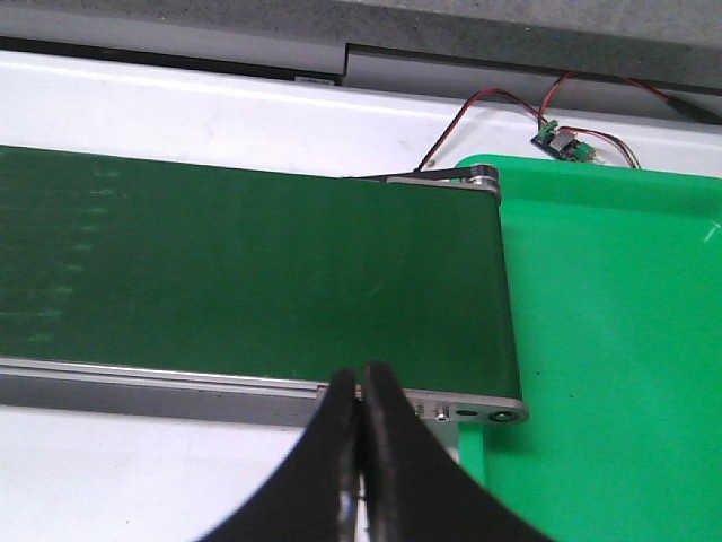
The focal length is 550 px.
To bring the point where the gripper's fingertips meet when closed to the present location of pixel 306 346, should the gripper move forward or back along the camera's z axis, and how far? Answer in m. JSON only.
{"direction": "forward", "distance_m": 0.184}

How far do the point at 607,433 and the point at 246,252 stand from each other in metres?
0.25

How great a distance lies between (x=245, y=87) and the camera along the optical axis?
1.701 ft

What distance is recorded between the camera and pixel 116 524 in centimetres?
30.3

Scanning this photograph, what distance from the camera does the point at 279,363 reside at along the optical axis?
29.4cm

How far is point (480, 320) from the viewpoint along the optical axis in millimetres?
318

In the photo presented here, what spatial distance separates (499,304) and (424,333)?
0.05 meters

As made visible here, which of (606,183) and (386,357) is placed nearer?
(386,357)

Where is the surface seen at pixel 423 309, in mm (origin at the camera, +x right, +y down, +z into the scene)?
(38, 30, 320)

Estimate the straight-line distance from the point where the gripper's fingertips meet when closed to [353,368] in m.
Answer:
0.18

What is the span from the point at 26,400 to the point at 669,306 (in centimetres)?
43.6

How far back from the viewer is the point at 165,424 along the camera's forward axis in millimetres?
338

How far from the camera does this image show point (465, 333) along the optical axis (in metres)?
0.31

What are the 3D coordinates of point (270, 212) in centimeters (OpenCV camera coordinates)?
(-5.5, -2.8, 35.1)

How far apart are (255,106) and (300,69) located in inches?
2.45

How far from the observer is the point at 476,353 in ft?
1.00

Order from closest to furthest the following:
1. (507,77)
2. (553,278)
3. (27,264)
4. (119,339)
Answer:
(119,339), (27,264), (553,278), (507,77)

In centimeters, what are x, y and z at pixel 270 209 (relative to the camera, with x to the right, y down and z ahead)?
(-5.5, -3.1, 35.2)

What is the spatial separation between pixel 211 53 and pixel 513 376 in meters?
0.40

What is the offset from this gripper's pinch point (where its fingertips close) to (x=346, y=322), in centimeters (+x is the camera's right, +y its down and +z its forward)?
(-0.9, 0.4, 19.4)

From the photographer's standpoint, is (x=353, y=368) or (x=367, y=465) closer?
(x=367, y=465)

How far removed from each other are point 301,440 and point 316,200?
11.21 inches

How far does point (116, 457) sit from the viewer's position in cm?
32.3

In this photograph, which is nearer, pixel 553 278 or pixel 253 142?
pixel 553 278

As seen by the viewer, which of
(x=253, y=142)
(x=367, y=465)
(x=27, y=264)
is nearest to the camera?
(x=367, y=465)

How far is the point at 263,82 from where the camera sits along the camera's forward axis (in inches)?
20.68

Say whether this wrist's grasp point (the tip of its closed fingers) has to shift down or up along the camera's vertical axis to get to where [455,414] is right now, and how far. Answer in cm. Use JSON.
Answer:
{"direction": "down", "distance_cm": 5.2}
